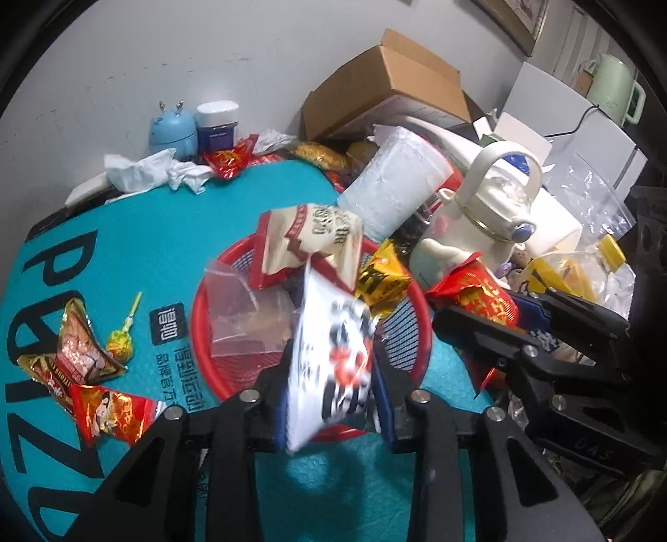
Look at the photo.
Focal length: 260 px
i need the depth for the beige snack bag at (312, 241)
It's 0.166 meters away.
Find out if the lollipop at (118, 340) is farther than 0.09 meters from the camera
Yes.
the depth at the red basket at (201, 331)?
The depth is 0.152 meters.
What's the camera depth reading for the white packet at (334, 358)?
The depth is 0.095 meters.
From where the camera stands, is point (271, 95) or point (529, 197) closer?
Point (529, 197) is closest.
